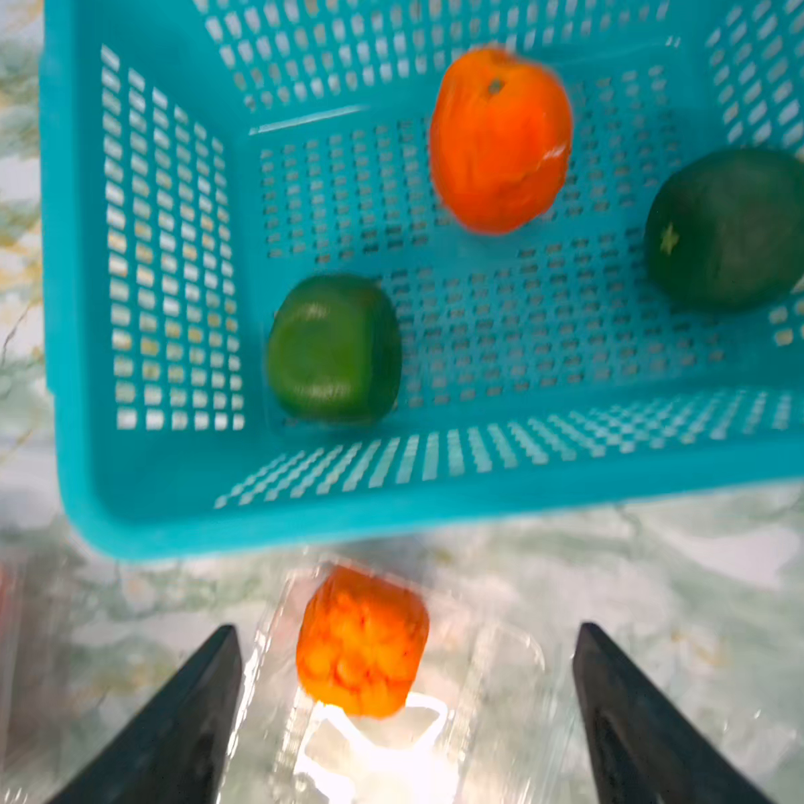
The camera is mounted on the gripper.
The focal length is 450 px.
- To set a cup down as far from the teal basket seen at x=234, y=121 as possible, which side of the image should it go on, left or right?
- Right.
- Which way should the teal basket seen at x=234, y=121 slide to get closer to the centre of the photo, right or left?
- Right.
